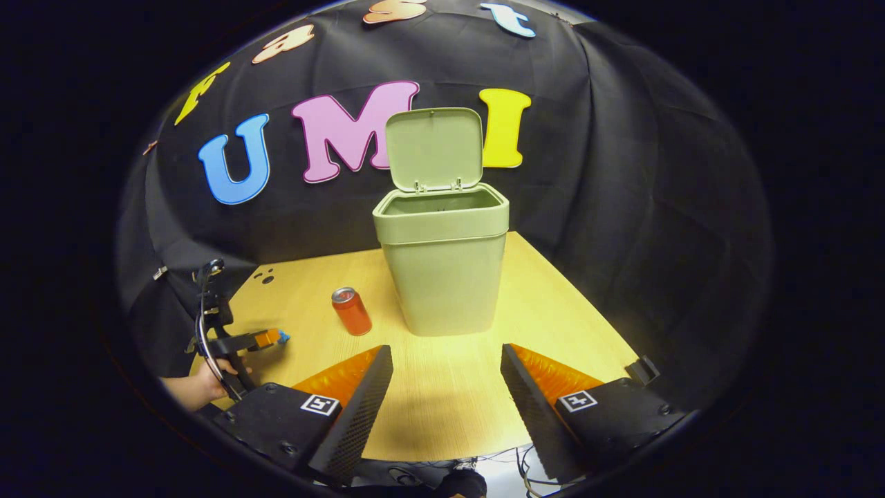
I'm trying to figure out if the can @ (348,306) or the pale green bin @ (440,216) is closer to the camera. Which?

The pale green bin is closest.

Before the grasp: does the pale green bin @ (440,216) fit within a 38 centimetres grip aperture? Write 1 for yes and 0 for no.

1

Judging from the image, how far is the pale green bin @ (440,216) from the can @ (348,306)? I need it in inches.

About 10.4 inches apart.

